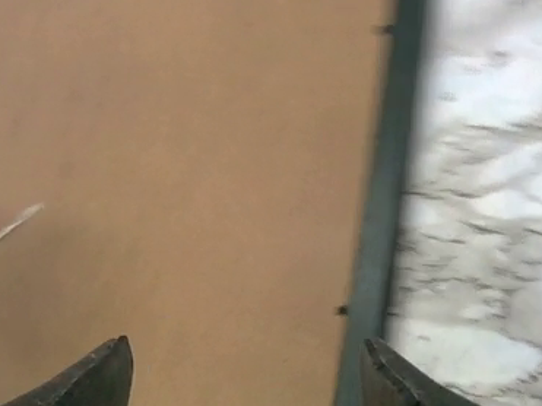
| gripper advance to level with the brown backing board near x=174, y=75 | 20.9 cm |
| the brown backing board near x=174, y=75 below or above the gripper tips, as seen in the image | Above |
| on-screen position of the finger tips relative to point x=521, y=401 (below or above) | Above |
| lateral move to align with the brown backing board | Left by 4.6 cm |
